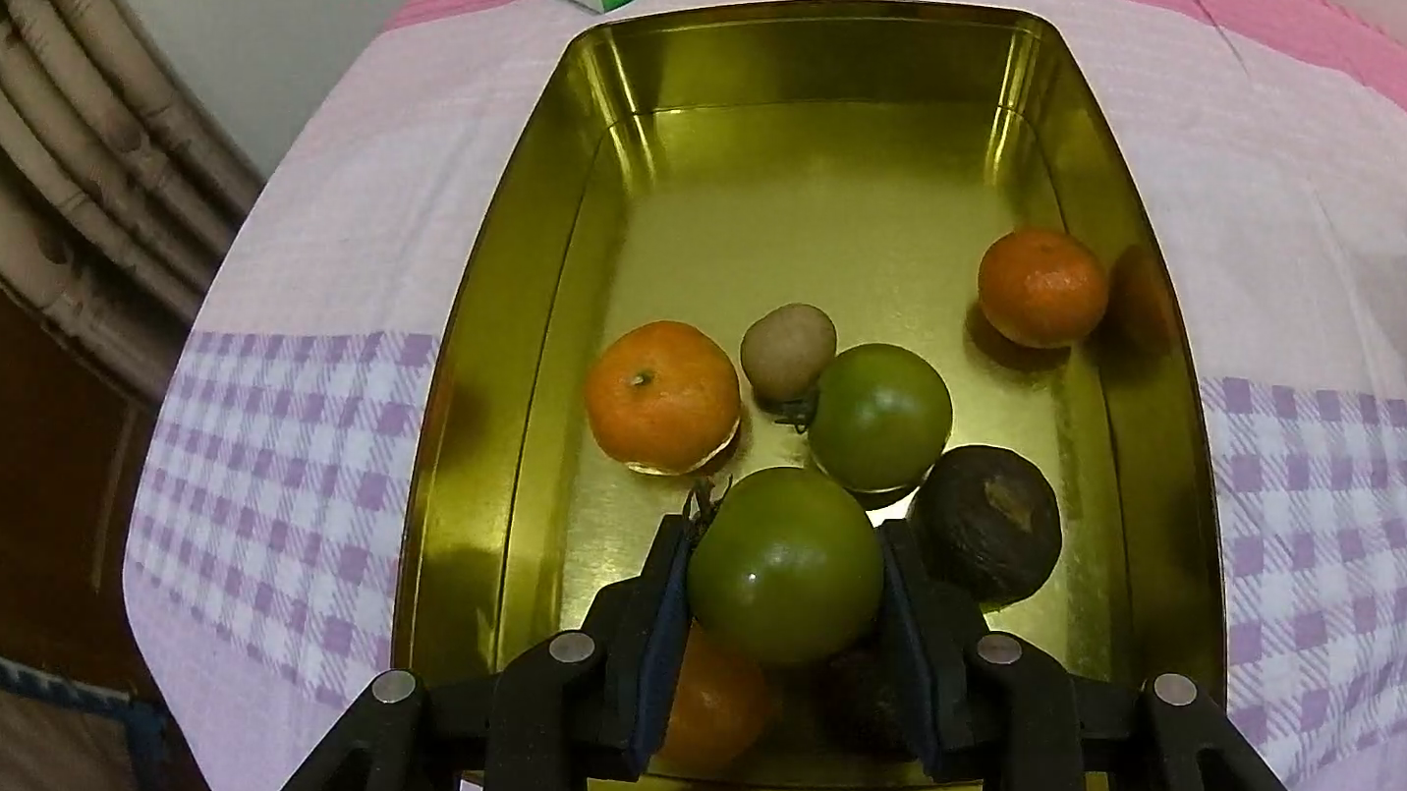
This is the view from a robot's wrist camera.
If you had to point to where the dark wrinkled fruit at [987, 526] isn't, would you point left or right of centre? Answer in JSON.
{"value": "left"}
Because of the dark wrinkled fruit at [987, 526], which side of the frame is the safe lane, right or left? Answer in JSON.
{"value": "left"}
